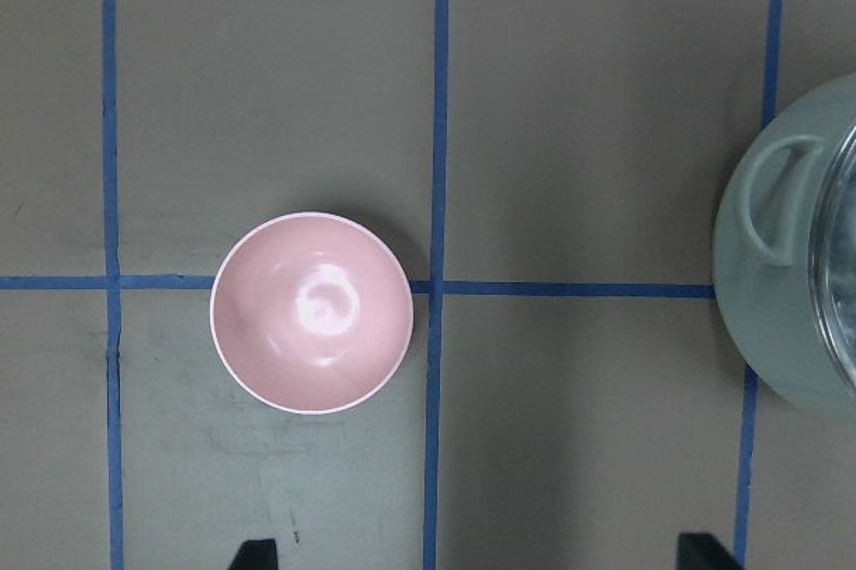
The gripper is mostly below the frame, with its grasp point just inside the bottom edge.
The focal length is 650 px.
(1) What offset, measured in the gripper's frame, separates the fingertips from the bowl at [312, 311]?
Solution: Left: 93 mm / up: 28 mm / forward: 325 mm
